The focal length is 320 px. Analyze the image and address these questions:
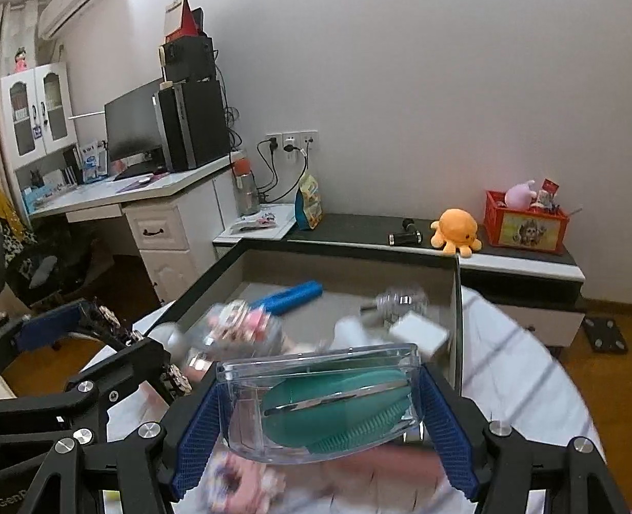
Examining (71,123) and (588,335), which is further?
(71,123)

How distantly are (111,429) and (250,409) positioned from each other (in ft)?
0.836

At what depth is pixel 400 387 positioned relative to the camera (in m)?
0.087

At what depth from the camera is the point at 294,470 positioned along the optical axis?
19.5 centimetres

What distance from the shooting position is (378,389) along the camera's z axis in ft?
0.277

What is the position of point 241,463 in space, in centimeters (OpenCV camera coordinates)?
(-5.2, 14.0, 18.0)

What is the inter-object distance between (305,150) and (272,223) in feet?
1.197

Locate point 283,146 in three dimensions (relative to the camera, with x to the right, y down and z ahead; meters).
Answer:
(-0.143, -0.496, 1.353)

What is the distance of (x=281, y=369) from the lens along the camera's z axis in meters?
0.089

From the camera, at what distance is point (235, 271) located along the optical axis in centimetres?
40.6

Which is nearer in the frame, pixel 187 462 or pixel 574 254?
pixel 187 462

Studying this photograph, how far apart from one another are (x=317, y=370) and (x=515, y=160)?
53.48 inches

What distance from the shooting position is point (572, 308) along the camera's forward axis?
87.8 centimetres

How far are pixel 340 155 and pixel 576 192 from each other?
1078mm

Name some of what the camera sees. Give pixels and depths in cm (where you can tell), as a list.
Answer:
- clear plastic case (323, 397)
- white-covered round table (524, 361): 24.9 cm

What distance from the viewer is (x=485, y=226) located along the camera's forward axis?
1206 mm

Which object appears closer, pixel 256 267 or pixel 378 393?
pixel 378 393

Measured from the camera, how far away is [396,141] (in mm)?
1212
